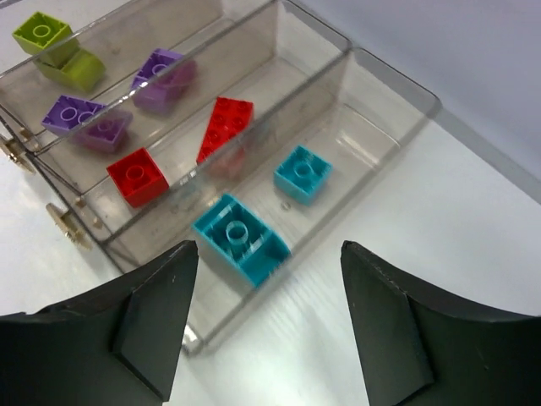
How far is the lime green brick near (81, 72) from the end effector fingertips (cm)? 25.2
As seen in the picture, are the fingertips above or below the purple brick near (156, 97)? below
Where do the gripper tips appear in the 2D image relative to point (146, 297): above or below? above
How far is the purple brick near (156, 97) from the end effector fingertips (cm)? 17.3
